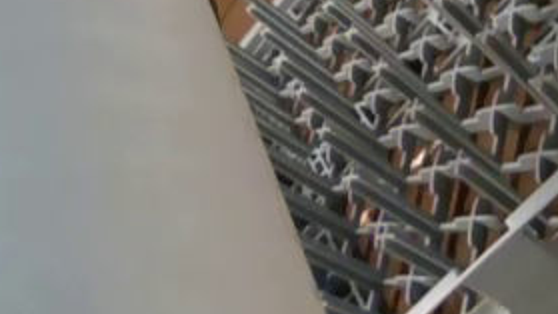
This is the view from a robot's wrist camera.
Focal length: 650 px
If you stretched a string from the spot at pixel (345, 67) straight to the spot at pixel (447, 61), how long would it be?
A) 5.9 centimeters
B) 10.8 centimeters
B
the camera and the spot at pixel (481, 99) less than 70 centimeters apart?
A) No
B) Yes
B
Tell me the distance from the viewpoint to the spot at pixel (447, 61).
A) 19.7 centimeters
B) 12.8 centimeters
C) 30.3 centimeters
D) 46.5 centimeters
D
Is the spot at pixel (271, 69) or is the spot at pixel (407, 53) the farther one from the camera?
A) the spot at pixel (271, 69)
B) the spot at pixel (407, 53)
A
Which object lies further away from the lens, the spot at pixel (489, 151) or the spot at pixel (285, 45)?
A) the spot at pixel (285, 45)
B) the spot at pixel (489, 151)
A
